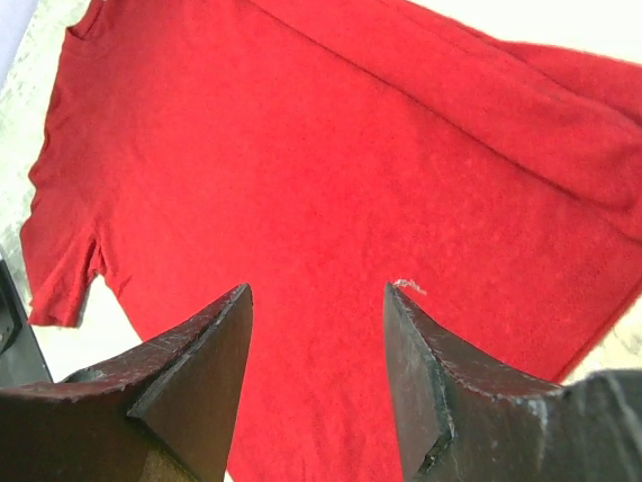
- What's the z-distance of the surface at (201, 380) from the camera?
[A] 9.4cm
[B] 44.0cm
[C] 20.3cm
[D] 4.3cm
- A
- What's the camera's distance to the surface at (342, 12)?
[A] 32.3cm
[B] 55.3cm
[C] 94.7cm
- A
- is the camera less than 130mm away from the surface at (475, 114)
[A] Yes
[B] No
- B
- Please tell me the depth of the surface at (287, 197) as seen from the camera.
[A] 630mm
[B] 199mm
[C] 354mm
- C
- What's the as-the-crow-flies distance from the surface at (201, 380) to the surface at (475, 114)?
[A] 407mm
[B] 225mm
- B
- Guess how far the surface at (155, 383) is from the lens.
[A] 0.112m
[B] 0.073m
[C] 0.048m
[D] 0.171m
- B
